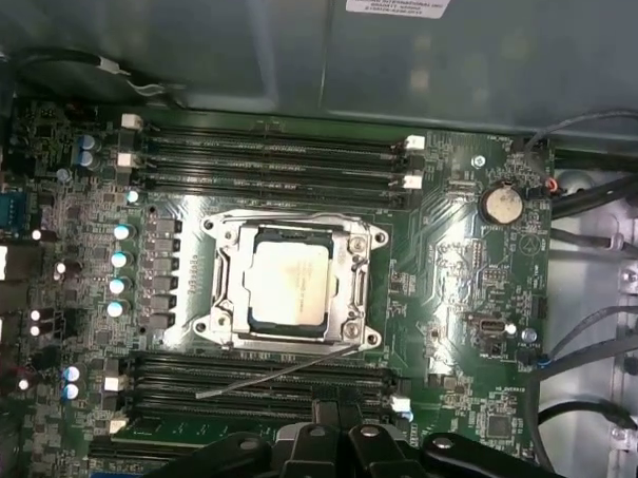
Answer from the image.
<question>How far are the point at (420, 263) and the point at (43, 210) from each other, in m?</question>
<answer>0.215</answer>
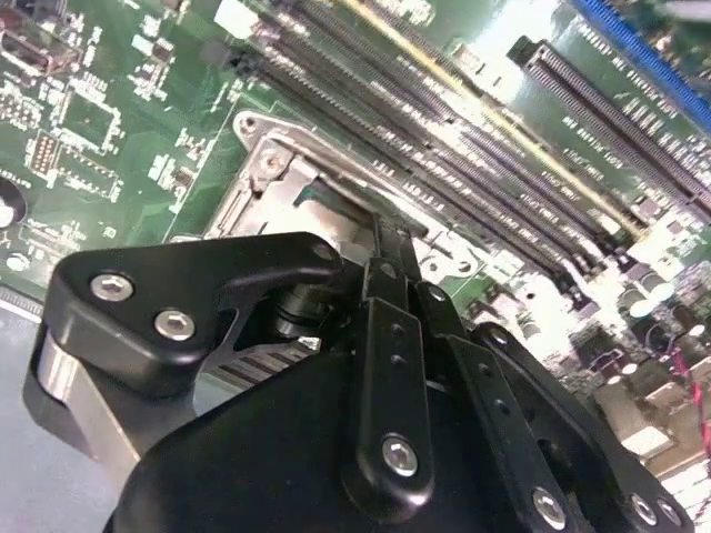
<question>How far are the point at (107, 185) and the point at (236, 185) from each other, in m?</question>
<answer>0.050</answer>
